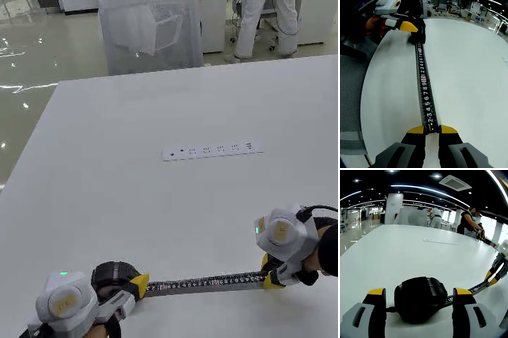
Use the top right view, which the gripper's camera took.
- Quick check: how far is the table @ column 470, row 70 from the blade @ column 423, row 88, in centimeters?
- 13.1 cm
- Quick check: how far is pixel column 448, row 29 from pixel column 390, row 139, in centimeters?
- 44.1 cm
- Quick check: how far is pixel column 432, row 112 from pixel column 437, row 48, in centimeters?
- 17.9 cm
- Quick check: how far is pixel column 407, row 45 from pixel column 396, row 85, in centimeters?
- 14.9 cm
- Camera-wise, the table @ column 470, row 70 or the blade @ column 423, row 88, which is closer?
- The blade
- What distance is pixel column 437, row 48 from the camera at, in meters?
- 0.203 m
